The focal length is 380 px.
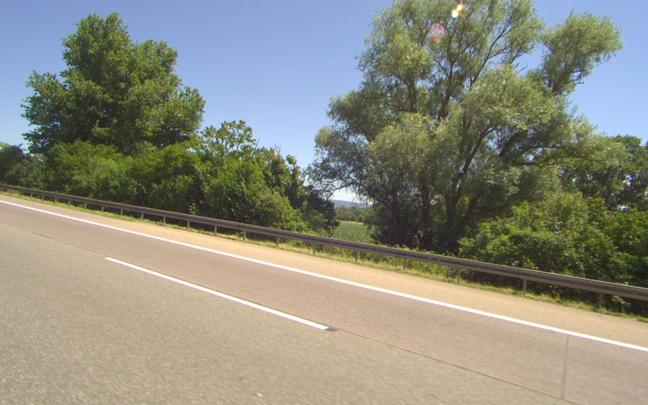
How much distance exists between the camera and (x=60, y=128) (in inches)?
1547

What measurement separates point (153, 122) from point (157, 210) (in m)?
20.5

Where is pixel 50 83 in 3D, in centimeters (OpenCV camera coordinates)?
(-2819, -1180, 4007)

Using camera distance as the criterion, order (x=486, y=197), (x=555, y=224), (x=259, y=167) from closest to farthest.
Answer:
(x=555, y=224) < (x=486, y=197) < (x=259, y=167)

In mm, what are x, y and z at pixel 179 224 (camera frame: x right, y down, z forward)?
(-8511, 1247, 22587)

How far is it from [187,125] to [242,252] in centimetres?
3474

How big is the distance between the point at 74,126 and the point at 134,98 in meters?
7.73

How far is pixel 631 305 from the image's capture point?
1084 centimetres

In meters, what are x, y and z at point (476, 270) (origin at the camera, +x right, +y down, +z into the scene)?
(4.99, 2.16, 12.29)

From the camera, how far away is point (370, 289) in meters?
8.99

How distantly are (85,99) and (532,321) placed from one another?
4462cm

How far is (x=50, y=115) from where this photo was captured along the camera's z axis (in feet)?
128

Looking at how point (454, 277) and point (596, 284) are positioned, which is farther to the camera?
point (454, 277)

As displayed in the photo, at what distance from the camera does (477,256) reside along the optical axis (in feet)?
47.6

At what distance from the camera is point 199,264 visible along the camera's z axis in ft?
30.5

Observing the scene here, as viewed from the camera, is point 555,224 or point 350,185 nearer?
point 555,224

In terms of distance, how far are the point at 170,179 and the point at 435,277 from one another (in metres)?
18.5

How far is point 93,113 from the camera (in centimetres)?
3980

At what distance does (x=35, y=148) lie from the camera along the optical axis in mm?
39523

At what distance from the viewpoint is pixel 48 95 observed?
38.3 meters

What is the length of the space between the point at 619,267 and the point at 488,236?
4171 mm

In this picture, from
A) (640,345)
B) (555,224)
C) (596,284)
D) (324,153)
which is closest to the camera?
(640,345)

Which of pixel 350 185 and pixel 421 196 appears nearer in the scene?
pixel 421 196
